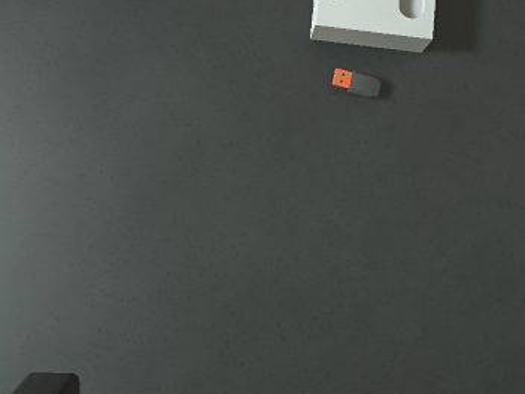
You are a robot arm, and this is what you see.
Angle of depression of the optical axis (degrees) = 83
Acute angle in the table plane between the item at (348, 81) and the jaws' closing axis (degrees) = 15
